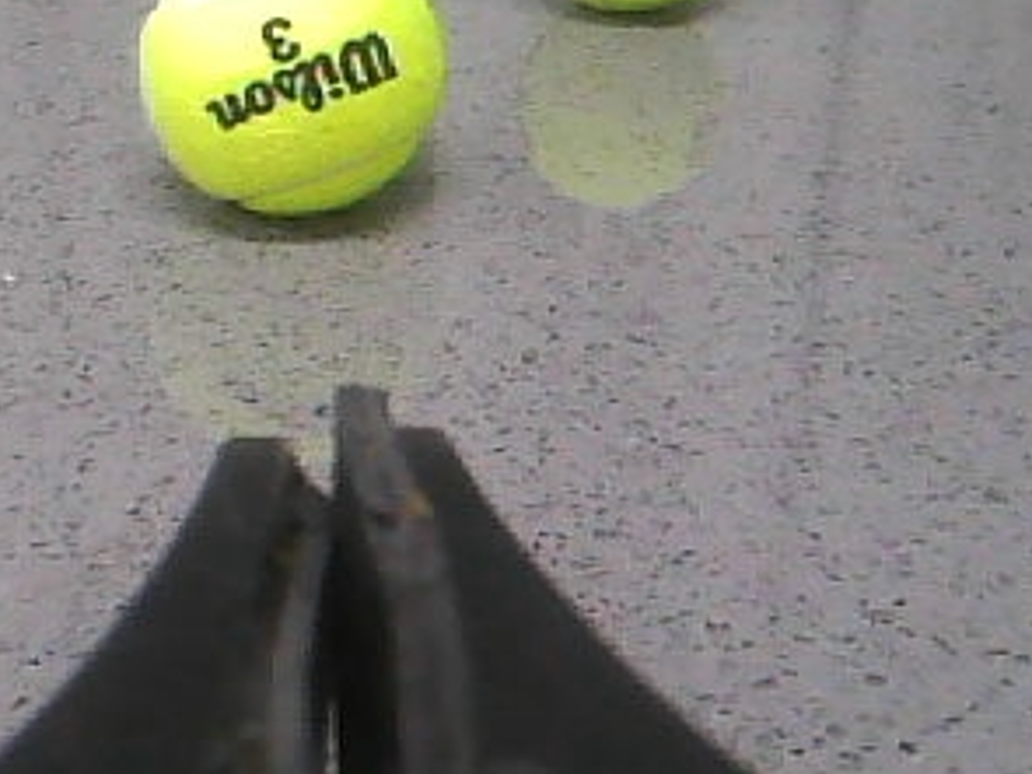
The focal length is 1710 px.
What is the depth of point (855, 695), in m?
0.251
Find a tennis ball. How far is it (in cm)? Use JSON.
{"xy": [295, 40], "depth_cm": 37.4}
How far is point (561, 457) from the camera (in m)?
0.310
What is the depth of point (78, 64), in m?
0.515
